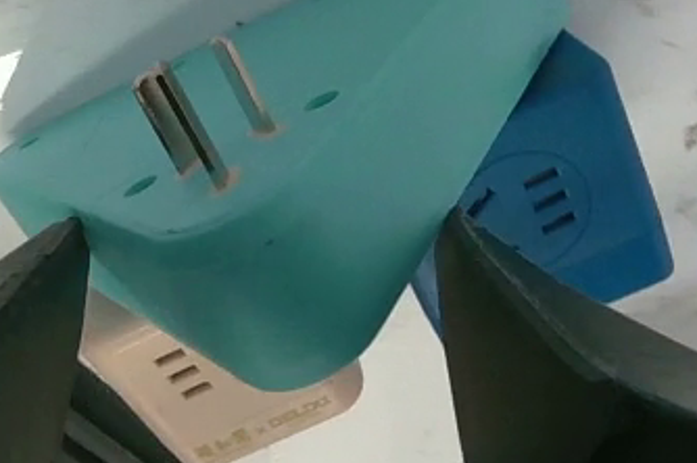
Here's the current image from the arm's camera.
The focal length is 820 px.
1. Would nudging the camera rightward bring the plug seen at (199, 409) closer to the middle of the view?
No.
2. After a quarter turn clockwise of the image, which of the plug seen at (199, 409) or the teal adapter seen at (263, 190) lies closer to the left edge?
The plug.
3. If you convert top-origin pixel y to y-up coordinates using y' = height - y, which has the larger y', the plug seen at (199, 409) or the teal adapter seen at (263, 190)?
The teal adapter.
